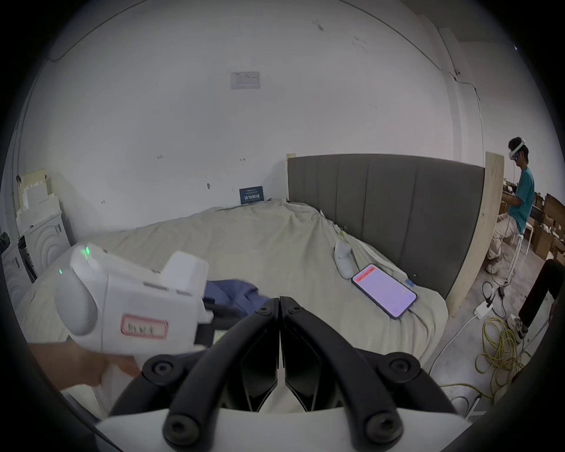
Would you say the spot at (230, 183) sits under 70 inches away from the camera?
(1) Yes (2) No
1
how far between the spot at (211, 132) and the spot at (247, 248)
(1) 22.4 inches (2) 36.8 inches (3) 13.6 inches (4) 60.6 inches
2
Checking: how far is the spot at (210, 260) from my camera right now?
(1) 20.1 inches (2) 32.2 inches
1
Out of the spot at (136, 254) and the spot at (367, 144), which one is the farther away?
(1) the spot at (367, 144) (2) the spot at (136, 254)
1
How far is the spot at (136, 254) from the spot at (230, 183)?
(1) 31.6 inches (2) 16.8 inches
1
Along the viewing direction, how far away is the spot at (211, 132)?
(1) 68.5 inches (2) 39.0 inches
2
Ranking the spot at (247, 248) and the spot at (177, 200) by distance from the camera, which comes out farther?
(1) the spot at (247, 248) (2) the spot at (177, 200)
2
